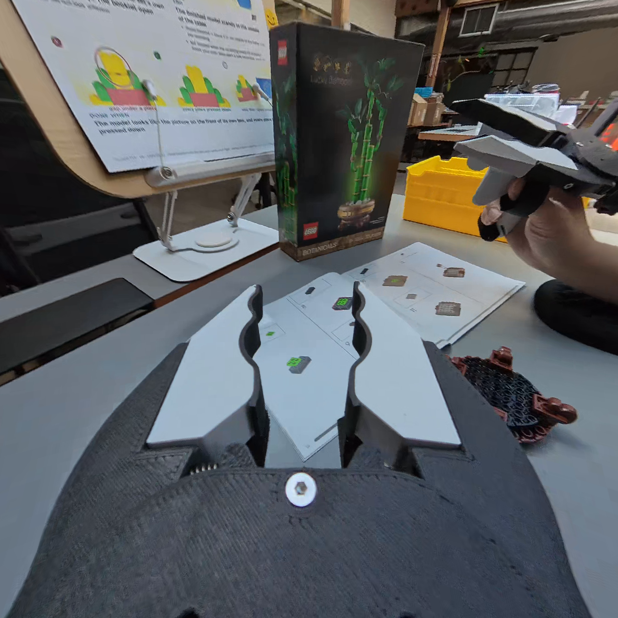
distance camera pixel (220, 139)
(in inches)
12.9 in
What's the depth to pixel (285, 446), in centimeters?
19.2 cm
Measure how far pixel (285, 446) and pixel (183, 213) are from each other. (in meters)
3.230 m
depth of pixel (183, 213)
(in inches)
113.2 in
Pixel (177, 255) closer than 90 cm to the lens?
yep
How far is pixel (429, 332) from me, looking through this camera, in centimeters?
28.7 cm
